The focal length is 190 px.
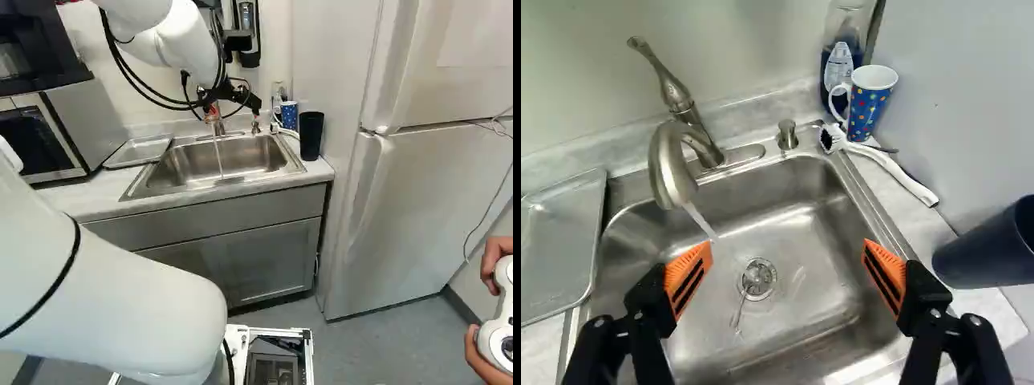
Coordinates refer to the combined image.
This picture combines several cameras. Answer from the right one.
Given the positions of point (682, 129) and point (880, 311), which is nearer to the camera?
point (682, 129)

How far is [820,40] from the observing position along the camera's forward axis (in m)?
0.427

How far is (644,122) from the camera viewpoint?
0.437 m

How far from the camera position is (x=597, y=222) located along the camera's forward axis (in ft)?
1.280

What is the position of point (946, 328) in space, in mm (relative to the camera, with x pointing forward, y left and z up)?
(96, -84, -67)

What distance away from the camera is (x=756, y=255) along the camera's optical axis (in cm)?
56.4

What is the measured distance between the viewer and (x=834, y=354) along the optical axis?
0.318m

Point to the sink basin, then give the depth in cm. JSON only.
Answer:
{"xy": [802, 201], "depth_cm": 59.6}

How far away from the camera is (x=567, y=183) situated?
1.500 feet

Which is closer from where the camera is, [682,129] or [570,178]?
[682,129]

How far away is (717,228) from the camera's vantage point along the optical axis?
57.7 cm

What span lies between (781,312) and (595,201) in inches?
20.49

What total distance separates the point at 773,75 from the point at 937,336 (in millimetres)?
528

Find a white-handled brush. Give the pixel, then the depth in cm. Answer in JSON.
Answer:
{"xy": [885, 160], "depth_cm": 41.6}

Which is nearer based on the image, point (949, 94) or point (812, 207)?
point (949, 94)

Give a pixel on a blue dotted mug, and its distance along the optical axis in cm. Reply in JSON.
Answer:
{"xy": [867, 103], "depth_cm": 38.4}

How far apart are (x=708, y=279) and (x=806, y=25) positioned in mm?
664

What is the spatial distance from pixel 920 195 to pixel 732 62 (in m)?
0.480

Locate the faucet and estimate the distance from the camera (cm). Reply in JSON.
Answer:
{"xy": [669, 168], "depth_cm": 21.9}

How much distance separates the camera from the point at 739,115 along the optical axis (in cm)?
48.3

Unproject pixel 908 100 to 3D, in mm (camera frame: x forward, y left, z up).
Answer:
(369, -242, 195)

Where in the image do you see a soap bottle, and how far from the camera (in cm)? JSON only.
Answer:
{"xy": [841, 64], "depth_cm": 39.8}
